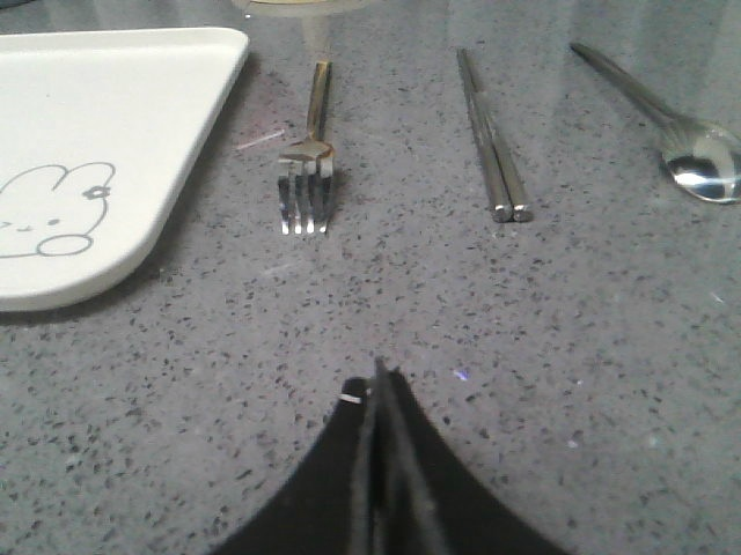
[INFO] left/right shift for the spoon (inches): right 5.3
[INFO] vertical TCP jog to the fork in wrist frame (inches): up 1.2
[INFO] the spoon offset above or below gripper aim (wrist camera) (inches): up 1.4
